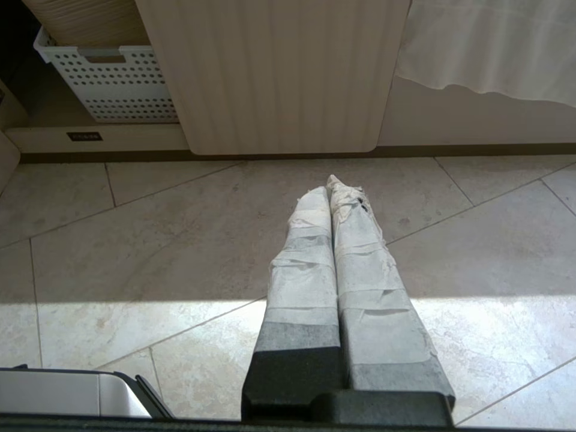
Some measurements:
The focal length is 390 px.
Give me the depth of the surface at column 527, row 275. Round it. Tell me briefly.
Roughly 30 inches from the viewpoint.
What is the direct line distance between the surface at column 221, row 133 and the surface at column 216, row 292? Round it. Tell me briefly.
Around 13 inches, point to point.
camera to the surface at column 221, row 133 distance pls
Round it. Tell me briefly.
Somewhere near 33 inches.
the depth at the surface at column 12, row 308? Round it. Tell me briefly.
31 inches.
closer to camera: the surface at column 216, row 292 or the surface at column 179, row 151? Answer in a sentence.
It looks like the surface at column 216, row 292 is nearer.
